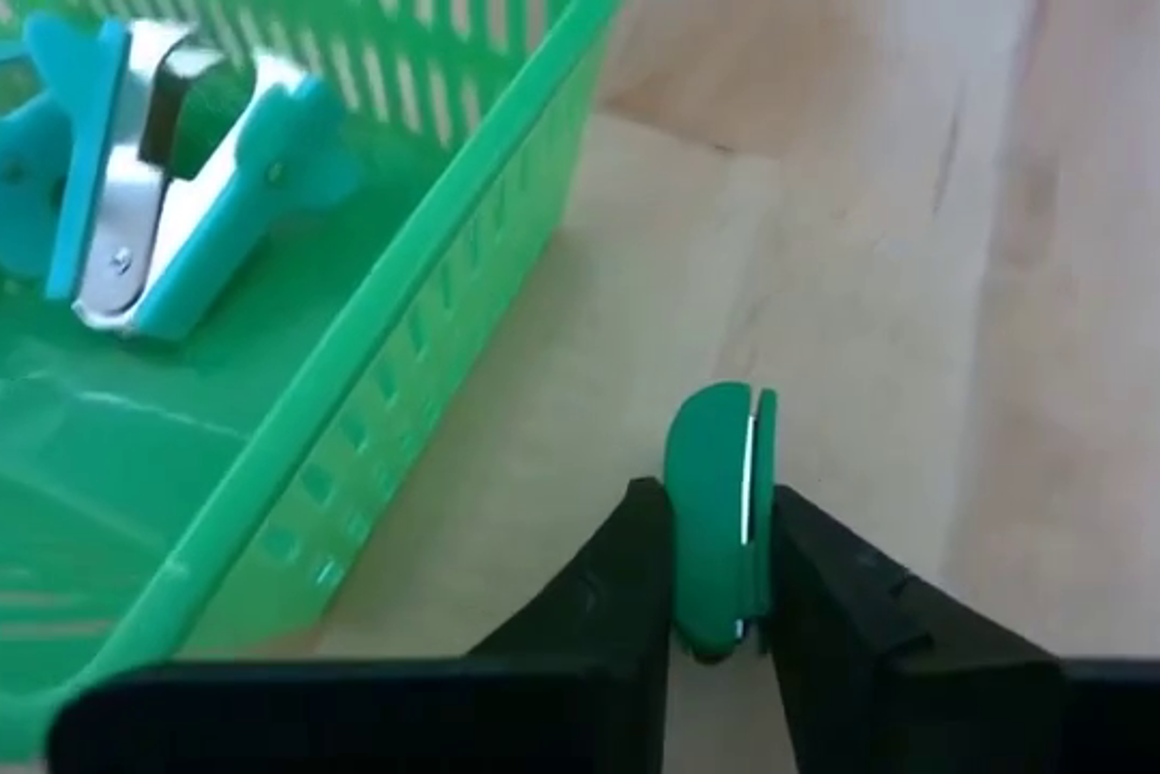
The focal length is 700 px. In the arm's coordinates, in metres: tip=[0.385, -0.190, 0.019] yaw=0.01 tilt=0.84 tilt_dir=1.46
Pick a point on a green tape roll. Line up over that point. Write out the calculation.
Green tape roll: at (712, 484)
Where the gripper would land: (716, 514)
Offset right in the image ≈ -0.003 m
Offset up in the image ≈ 0.001 m
Image right, in the arm's axes = (cos(yaw), sin(yaw)) = (cos(0.01), sin(0.01)) = (1.000, 0.010)
Image up, in the arm's axes = (-sin(yaw), cos(yaw)) = (-0.010, 1.000)
Move = offset right × image right + offset up × image up = -0.003 × (1.000, 0.010) + 0.001 × (-0.010, 1.000) = (-0.003, 0.001) m
New position = tip + move = (0.385, -0.190) + (-0.003, 0.001) = (0.382, -0.189) m
Length of the move = √((-0.003)² + 0.001²) = 0.003 m
Lined up before moving (within 0.02 m)? 0.003 < 0.02, so yes
